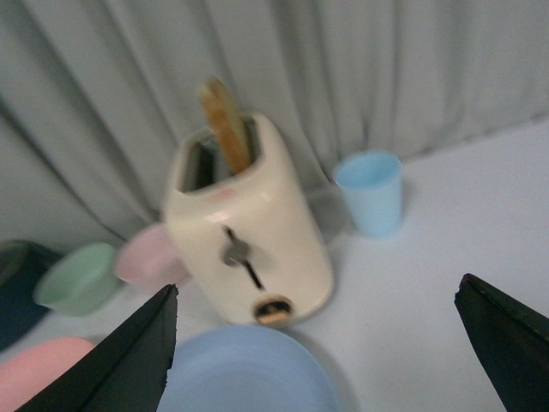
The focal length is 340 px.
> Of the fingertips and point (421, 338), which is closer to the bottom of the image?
Point (421, 338).
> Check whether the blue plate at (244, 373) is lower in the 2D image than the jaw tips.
Yes.
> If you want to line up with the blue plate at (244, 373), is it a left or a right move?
Left.
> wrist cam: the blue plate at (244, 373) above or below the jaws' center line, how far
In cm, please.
Down 25.6 centimetres.
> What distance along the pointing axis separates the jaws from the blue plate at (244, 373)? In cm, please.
Roughly 14.6 centimetres.
